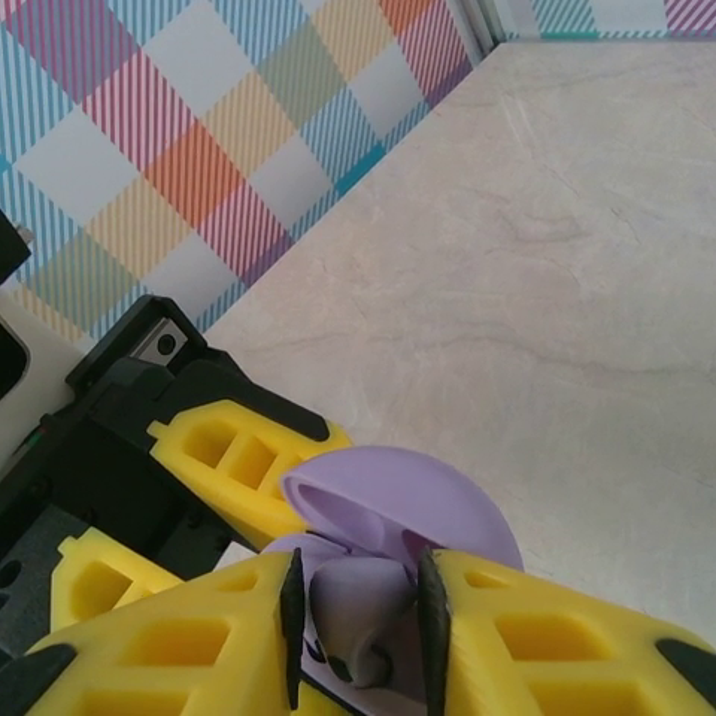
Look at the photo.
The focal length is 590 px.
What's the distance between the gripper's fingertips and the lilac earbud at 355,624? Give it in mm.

approx 7 mm

